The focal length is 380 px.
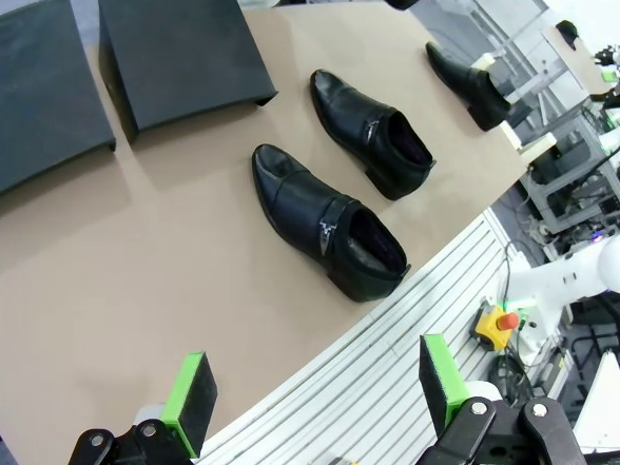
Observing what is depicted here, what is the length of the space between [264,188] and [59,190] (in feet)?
0.911

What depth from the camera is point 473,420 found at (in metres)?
0.087

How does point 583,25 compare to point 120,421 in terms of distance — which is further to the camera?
point 583,25

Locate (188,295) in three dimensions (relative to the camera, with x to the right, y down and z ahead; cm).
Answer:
(-14.9, 7.7, 45.0)

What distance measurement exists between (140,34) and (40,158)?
215 millimetres

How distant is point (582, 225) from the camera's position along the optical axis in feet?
7.893

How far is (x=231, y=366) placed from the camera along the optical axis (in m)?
0.442

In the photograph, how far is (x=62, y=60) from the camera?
14.85 inches

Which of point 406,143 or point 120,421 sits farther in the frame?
point 406,143

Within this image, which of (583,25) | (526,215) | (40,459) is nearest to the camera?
(40,459)

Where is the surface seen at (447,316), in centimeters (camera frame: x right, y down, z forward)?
(30.2, 18.3, 79.1)

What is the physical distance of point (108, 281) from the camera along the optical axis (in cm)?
41.3

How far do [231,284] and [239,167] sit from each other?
0.172 m

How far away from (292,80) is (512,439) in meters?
0.660

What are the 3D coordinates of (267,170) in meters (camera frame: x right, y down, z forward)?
(-0.059, -0.086, 0.523)

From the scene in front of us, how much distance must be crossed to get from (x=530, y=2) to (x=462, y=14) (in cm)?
78.1

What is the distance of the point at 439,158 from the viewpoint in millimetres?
749

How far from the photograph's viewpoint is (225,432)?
1.744ft

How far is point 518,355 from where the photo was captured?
81.0 centimetres

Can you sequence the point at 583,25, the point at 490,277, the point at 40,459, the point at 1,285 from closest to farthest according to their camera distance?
the point at 40,459, the point at 1,285, the point at 490,277, the point at 583,25

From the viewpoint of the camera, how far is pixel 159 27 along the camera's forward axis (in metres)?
0.454

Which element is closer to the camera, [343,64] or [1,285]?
[1,285]

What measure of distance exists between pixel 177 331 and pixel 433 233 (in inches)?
18.25
